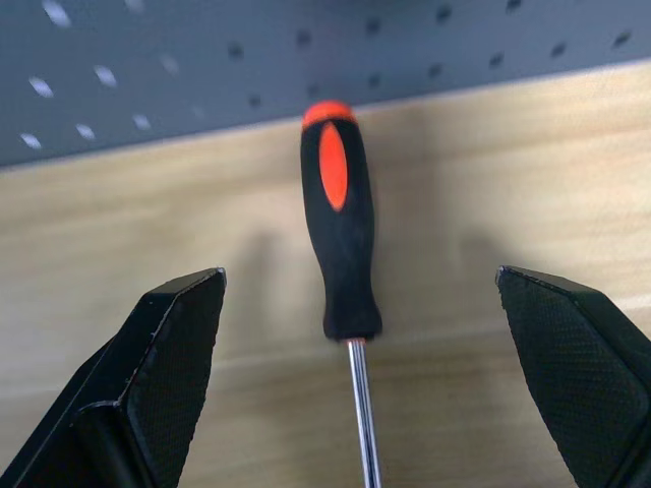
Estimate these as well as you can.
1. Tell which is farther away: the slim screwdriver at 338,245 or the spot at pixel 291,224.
The spot at pixel 291,224.
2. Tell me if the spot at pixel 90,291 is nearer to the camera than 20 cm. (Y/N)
Y.
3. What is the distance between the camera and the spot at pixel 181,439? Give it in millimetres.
73 mm.
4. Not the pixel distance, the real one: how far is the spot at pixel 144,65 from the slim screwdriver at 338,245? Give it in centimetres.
9.6 cm.
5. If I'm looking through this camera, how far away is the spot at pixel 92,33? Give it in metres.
0.128 m.
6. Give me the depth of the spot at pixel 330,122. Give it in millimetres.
139 mm.
